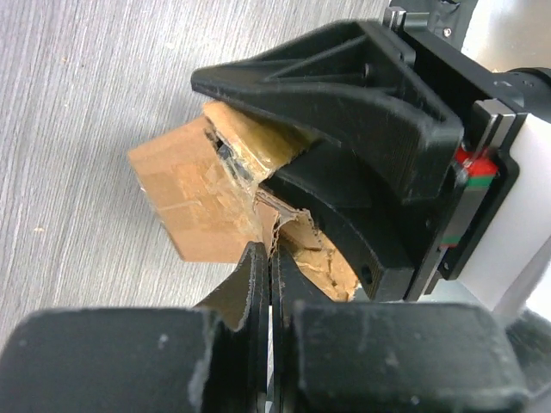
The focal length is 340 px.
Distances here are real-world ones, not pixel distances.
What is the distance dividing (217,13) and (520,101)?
269mm

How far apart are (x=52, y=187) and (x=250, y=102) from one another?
0.215 metres

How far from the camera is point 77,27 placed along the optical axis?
25.7 centimetres

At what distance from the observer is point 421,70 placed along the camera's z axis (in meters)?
0.127

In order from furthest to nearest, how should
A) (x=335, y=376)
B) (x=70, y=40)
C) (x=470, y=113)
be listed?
1. (x=70, y=40)
2. (x=470, y=113)
3. (x=335, y=376)

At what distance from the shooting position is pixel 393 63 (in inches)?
4.43

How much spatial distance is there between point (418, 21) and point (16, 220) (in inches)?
12.01

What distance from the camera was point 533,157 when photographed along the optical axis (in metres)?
0.087

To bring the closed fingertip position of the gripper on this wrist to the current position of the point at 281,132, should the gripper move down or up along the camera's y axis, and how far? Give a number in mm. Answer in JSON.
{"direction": "up", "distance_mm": 53}

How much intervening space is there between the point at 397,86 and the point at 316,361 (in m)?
0.101

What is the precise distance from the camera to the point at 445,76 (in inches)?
4.44

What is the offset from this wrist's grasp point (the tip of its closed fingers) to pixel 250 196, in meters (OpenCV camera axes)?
(-0.009, -0.024, 0.011)

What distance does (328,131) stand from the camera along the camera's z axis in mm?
118

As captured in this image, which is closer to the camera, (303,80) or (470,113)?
(470,113)

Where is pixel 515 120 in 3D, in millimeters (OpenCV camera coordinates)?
(61, -22, 86)

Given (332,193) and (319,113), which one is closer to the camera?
(319,113)

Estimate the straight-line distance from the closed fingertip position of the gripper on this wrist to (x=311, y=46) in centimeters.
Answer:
9.4

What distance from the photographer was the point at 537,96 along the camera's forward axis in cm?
11.4

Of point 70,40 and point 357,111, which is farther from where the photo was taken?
point 70,40

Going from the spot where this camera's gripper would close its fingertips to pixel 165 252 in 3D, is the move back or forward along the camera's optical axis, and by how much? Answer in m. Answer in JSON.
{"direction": "forward", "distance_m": 0.159}

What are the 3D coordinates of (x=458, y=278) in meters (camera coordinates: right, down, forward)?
(0.066, 0.025, 0.121)

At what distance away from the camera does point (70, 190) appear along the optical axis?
27.3cm

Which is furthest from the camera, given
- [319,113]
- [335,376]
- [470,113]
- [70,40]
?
[70,40]

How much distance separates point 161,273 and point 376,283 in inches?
9.39

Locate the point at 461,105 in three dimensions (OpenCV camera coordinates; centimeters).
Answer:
(5.8, -3.2, 10.5)

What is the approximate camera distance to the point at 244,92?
5.40 inches

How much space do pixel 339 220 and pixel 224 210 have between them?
0.071 meters
